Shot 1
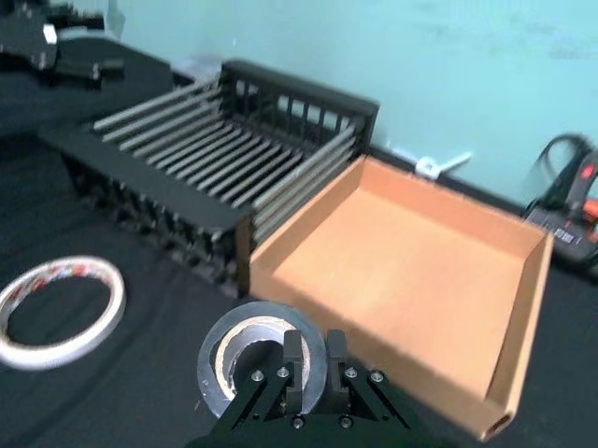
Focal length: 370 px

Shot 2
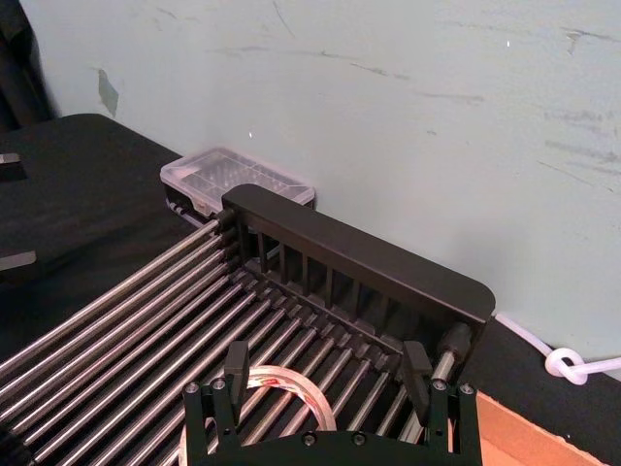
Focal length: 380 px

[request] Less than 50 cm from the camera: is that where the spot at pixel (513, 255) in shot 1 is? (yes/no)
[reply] Yes.
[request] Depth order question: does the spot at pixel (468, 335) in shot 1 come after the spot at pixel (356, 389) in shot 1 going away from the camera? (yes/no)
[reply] Yes.
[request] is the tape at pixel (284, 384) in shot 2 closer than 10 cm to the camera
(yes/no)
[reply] No.
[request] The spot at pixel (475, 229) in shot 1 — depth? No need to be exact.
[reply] About 38 cm.
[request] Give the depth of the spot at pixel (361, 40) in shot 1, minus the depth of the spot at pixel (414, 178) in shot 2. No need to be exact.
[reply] 14 cm.
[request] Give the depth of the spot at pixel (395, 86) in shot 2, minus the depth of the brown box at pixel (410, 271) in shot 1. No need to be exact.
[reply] -6 cm.
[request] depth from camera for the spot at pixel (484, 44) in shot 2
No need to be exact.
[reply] About 23 cm.
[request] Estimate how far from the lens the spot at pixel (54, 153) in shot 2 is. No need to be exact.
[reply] About 56 cm.
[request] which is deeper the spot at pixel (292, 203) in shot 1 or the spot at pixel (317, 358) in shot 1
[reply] The spot at pixel (292, 203) in shot 1.
